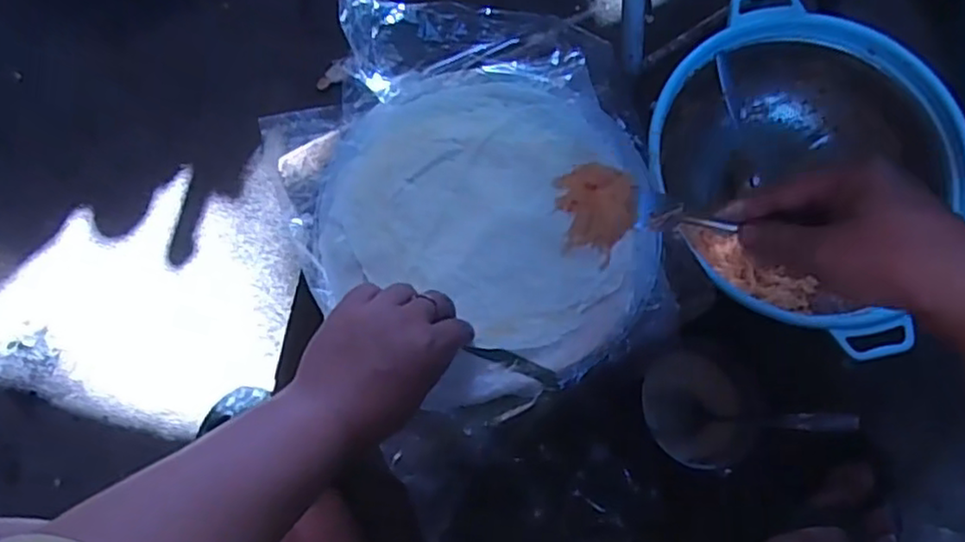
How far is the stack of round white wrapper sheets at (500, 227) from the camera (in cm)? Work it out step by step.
Edges: (312, 242), (660, 242)
Actual span ≈ 25.0 cm
Apparent span = 660 - 312 = 348 px
Focal length ≈ 690 px
Distance from the camera = focal length × actual span / apparent span = 690 × 25.0 / 348 = 49.6 cm
